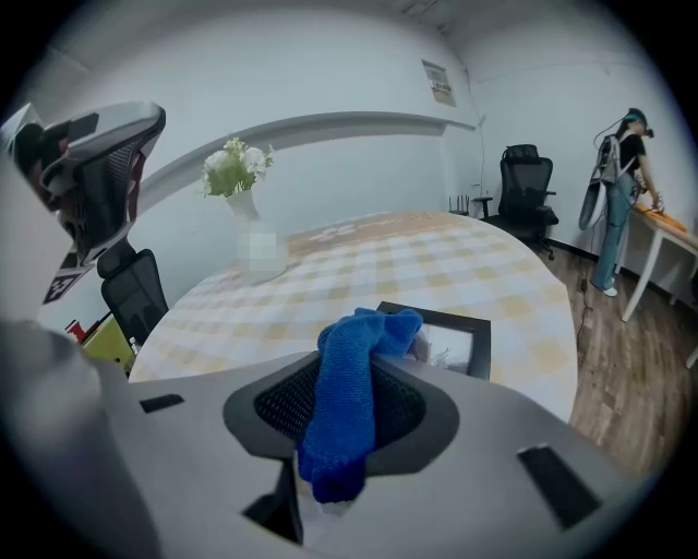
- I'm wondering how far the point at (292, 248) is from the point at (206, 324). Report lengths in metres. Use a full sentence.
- As the crow flies, the point at (206, 324) to the point at (292, 248) is 0.362 meters.
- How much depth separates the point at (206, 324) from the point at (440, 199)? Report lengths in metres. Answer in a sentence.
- The distance from the camera to the point at (440, 199) minus the distance to the point at (206, 324) comes out to 1.454 meters.
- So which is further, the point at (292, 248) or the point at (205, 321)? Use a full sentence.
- Between the point at (205, 321) and the point at (292, 248), the one that lies farther from the camera is the point at (292, 248).
